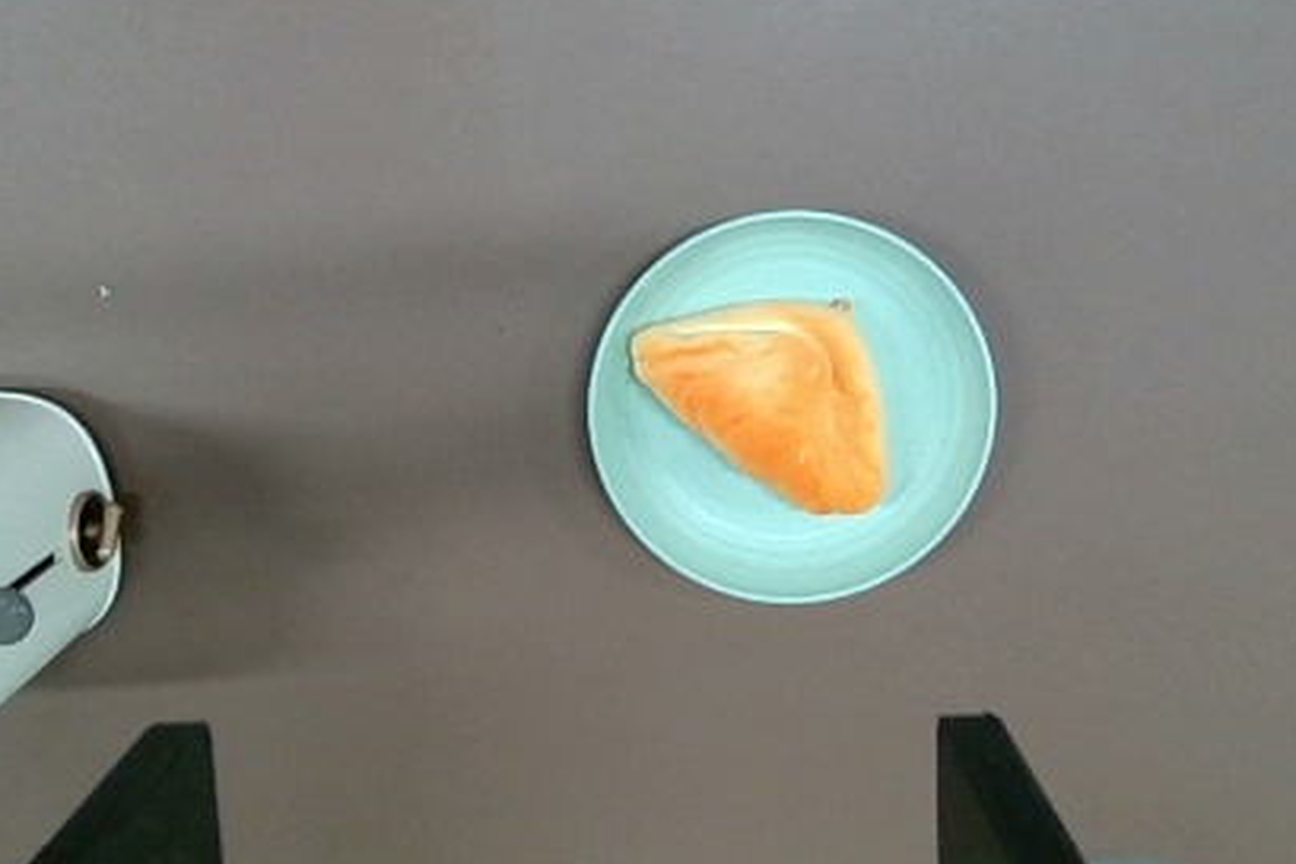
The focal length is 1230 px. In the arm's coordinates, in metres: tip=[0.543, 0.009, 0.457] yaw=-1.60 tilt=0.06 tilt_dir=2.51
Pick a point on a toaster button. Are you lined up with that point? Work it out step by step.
Toaster button: at (4, 617)
Going straight down, the gripper lands at: (681, 230)
Gap right in the picture ≈ -0.276 m
Gap up in the picture ≈ -0.135 m
Picture right, in the arm's axes = (cos(yaw), sin(yaw)) = (cos(-1.60), sin(-1.60)) = (-0.029, -1.000)
Picture up, in the arm's axes = (-sin(yaw), cos(yaw)) = (1.000, -0.029)
Move = gap right × picture right + gap up × picture up = -0.276 × (-0.029, -1.000) + (-0.135) × (1.000, -0.029) = (-0.127, 0.280) m
Goal = tip + move = (0.543, 0.009) + (-0.127, 0.280) = (0.416, 0.289) m
Length of the move = √((-0.127)² + 0.280²) = 0.307 m
Lined up (within 0.02 m)? 0.307 ≥ 0.02, so no
